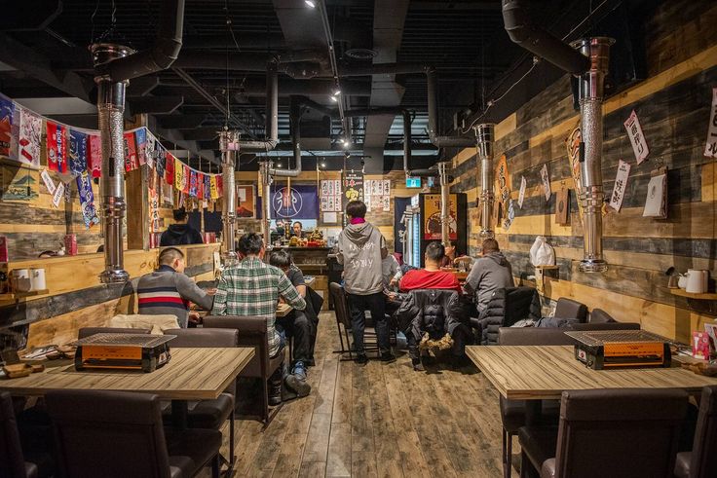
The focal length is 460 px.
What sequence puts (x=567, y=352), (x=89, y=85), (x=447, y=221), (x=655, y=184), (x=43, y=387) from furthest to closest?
1. (x=447, y=221)
2. (x=89, y=85)
3. (x=655, y=184)
4. (x=567, y=352)
5. (x=43, y=387)

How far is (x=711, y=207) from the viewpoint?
2.70m

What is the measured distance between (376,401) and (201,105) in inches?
263

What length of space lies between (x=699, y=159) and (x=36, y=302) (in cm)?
430

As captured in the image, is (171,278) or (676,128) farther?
(171,278)

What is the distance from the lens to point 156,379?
2.11 metres

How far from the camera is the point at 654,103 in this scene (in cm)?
321

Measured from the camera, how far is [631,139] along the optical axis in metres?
3.44

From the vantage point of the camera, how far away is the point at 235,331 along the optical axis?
2.84 m

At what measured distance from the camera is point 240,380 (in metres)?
4.57

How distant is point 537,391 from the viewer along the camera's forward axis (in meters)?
1.95

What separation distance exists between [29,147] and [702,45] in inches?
198

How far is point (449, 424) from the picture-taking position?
11.7 feet

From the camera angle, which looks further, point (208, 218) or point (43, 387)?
point (208, 218)

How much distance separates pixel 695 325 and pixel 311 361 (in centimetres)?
360

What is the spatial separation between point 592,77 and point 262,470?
328 centimetres

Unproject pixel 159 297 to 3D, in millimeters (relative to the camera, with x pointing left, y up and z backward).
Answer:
(1618, -475, -3736)

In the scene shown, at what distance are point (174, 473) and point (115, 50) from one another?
100 inches

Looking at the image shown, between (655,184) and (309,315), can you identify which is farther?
(309,315)

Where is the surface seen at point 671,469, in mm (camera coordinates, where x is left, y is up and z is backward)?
(-1190, -877, -1748)

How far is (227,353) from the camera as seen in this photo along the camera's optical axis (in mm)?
2568

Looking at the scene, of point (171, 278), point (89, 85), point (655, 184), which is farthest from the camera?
point (89, 85)

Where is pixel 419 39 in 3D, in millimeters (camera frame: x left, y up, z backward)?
(-800, 2623, -6043)
